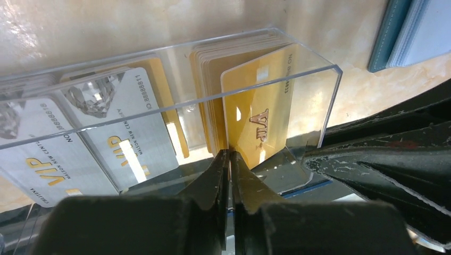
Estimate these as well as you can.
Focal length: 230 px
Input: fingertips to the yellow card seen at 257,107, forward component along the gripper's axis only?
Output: about 0.8 inches
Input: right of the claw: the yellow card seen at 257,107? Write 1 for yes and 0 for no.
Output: 1
